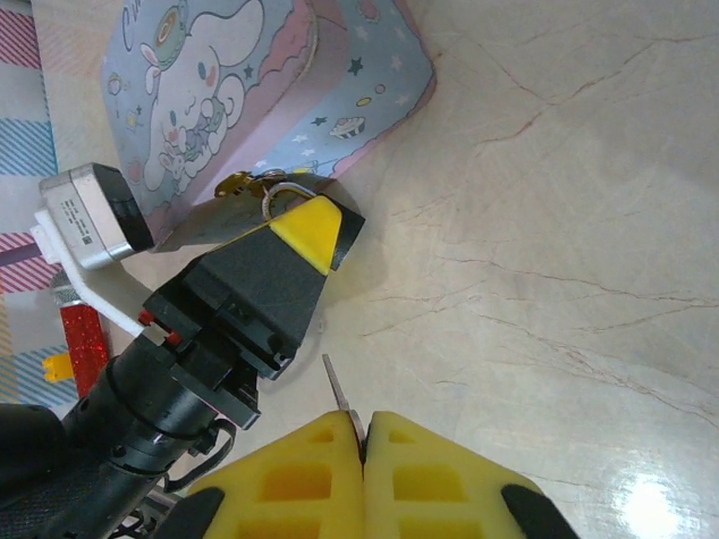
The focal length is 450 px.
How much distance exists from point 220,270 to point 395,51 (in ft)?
0.382

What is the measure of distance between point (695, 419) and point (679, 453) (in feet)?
0.045

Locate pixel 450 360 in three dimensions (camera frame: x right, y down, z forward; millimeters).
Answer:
(43, 43, 209)

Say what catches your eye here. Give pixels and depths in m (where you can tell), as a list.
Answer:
- thin metal key (335, 382)
- pale blue cartoon tin (212, 87): 0.188 m
- padlock (276, 199): 0.225 m

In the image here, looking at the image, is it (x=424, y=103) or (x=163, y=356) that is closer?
(x=163, y=356)

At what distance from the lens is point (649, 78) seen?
0.145m

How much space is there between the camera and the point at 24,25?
0.689 meters

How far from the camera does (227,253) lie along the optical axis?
0.191 metres

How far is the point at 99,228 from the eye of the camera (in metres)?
0.187

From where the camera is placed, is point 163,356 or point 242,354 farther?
point 242,354

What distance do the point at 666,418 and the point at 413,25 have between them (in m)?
0.188

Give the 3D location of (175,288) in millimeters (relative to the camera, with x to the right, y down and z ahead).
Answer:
(-79, 8, 190)

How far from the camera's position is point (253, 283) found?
196mm

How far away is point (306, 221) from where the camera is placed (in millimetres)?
206

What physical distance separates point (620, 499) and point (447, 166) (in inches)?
5.81

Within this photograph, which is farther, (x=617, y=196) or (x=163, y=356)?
(x=163, y=356)

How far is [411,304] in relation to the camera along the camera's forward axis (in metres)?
0.222

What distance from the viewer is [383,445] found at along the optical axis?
0.249ft
